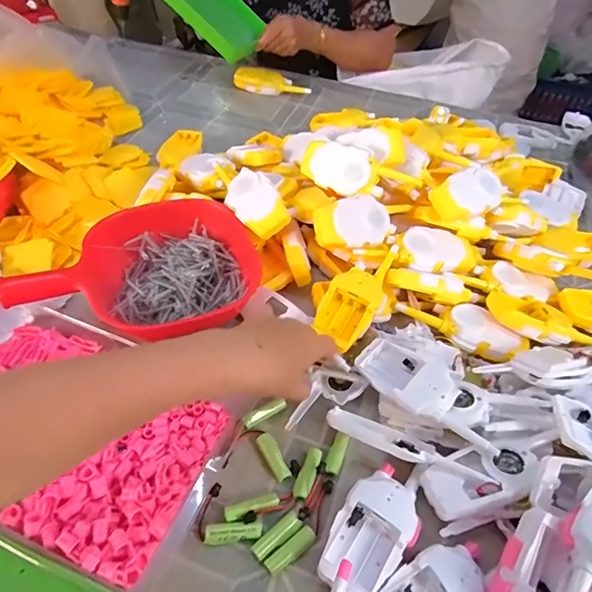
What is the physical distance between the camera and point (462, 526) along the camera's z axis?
1.359ft

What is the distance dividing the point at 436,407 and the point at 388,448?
0.064 m

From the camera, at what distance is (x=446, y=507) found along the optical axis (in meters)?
0.415

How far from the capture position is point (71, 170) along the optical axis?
2.311 feet

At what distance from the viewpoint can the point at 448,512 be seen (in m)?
0.412

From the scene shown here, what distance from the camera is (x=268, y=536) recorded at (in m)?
0.413

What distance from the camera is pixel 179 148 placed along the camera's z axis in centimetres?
80.4

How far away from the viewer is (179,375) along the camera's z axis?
0.345 metres

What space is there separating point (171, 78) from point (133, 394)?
91.0 cm

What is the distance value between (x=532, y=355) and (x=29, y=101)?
0.931 meters

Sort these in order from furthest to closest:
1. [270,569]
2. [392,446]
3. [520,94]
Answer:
[520,94]
[392,446]
[270,569]

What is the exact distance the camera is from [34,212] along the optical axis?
0.658 metres

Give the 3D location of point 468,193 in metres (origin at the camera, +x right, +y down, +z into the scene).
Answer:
(0.231, -0.136, 0.599)

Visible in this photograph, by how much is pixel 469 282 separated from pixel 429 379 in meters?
0.202

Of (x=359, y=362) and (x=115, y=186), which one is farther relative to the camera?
(x=115, y=186)

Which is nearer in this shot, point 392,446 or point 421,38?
point 392,446

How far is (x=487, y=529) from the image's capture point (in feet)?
1.378

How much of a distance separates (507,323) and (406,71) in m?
0.766

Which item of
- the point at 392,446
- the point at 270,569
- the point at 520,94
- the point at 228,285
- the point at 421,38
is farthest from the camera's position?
the point at 421,38

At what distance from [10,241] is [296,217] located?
404 millimetres

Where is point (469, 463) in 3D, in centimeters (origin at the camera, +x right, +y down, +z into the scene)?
(17.4, 16.7, 44.8)

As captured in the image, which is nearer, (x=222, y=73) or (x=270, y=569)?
(x=270, y=569)

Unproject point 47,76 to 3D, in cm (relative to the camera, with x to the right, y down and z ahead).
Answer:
(-48.3, -42.7, 87.2)
